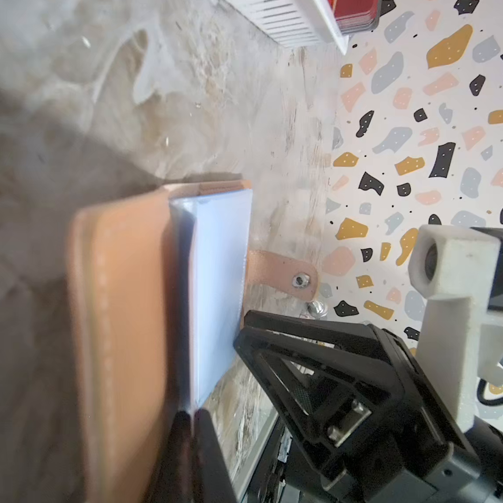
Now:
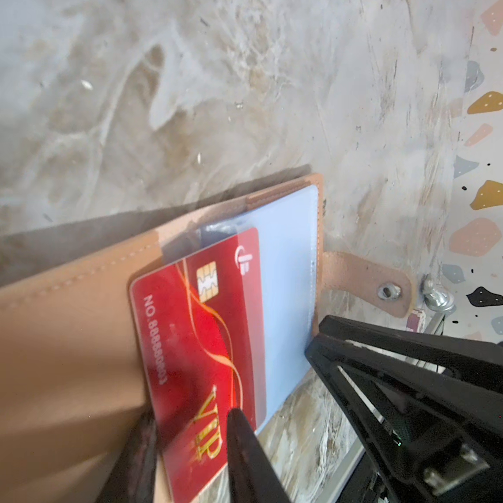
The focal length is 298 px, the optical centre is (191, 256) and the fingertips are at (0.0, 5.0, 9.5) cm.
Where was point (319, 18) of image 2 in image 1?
[252, 56]
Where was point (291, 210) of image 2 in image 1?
[232, 205]
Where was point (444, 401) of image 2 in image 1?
[340, 368]
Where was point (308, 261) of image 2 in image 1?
[243, 254]
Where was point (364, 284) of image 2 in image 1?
[281, 276]
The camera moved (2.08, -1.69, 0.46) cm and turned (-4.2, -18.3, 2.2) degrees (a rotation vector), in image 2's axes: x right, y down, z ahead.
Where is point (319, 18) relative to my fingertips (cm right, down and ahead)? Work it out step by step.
In image 1: (252, 56)
Lens distortion: small
Corrected for the turn = (252, 56) rotated by (4.2, 18.3, -2.2) degrees = (359, -11)
Parallax in x = 359 − 319 = 40 px
Pixels from centre = 359 − 191 = 168 px
Depth = (focal length × move right − pixels from centre × move ahead) / parallax = (298 × 2.08 − 168 × 0.46) / 40 = (619.84 − 77.28) / 40 = 542.56 / 40 = 13.6 cm
Right of the camera ≈ 5.8 cm
Down from the camera ≈ -10.2 cm
Offset = (right, down, depth) − fingertips = (5.8, -10.2, 13.6) − (0.0, 5.0, 9.5) = (5.8, -15.2, 4.1) cm
If I closed now, would that point be between the fingertips? no
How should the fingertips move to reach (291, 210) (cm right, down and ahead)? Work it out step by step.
In image 1: (232, 205)
Lens distortion: small
Corrected for the turn = (232, 205) rotated by (4.2, 18.3, -2.2) degrees = (336, 172)
Parallax in x = 336 − 291 = 45 px
Pixels from centre = 336 − 191 = 145 px
Depth = (focal length × move right − pixels from centre × move ahead) / parallax = (298 × 2.08 − 145 × 0.46) / 45 = (619.84 − 66.7) / 45 = 553.14 / 45 = 12.3 cm
Right of the camera = (x − centre x) × depth / focal length = (291 − 191) × 12.3 / 298 = 4.1 cm
Down from the camera = (y − centre y) × depth / focal length = (210 − 256) × 12.3 / 298 = -1.9 cm
Offset = (right, down, depth) − fingertips = (4.1, -1.9, 12.3) − (0.0, 5.0, 9.5) = (4.1, -6.9, 2.8) cm
If I closed now, would that point be between the fingertips? no
